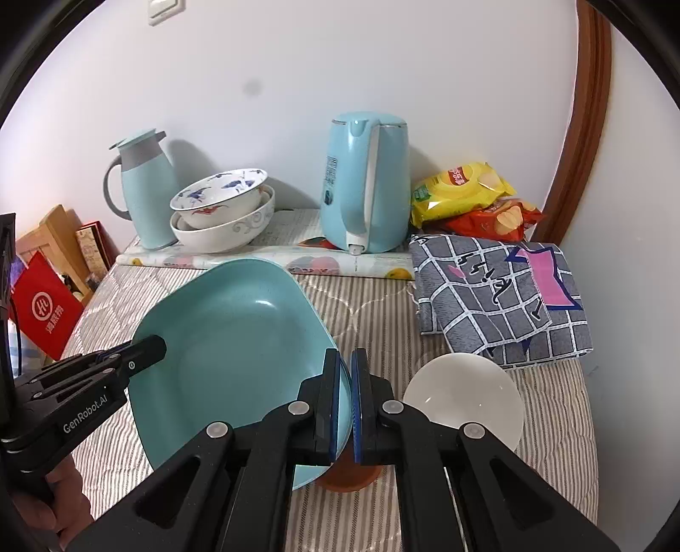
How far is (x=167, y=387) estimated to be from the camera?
140 millimetres

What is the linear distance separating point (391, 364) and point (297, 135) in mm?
413

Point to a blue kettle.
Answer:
(366,182)

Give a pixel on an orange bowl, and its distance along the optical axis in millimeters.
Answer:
[349,478], 185 millimeters

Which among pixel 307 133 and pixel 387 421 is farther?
pixel 307 133

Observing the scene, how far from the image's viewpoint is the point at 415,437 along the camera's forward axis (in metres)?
0.062

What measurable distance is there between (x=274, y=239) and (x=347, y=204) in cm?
20.6

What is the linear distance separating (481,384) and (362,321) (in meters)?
0.165

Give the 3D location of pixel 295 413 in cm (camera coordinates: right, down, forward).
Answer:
(-1.5, 3.8, 7.2)

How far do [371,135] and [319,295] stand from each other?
0.710ft

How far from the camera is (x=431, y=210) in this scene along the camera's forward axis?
389mm

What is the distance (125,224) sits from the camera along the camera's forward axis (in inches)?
21.87

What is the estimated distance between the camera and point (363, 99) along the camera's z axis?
359 mm

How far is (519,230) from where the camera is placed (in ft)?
0.982

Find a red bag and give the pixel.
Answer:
(46,305)

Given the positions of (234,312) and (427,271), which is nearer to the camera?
(234,312)

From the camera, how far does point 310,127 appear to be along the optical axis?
0.401m

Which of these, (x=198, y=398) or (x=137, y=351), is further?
(x=198, y=398)

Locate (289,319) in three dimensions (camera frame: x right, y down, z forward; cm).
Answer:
(-3.5, 1.9, 16.2)

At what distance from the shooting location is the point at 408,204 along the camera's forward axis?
38.1cm

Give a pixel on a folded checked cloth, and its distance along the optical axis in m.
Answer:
(501, 297), 0.298 m

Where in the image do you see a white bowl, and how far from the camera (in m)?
(463, 394), 0.233 m
